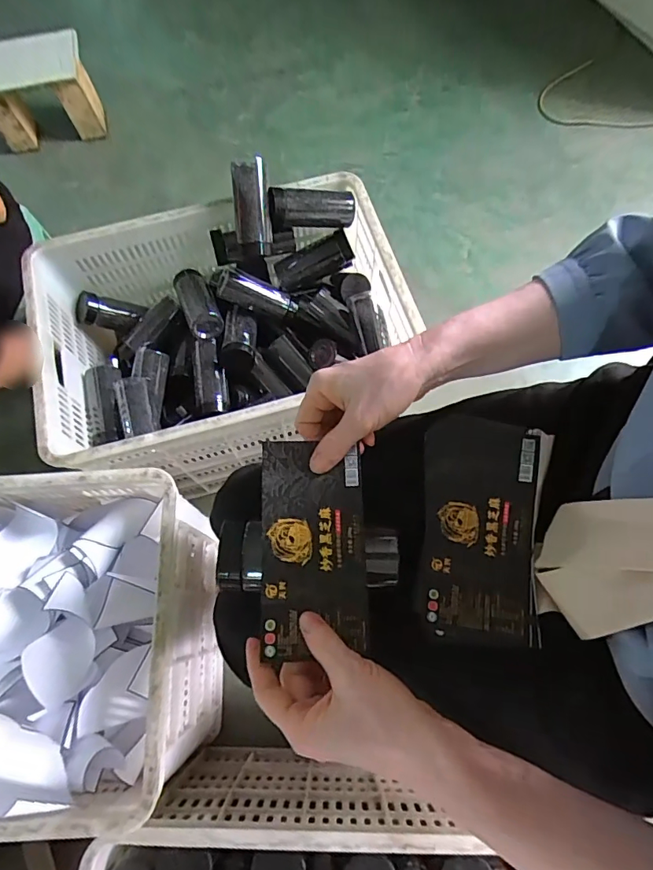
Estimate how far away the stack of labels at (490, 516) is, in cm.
42.1
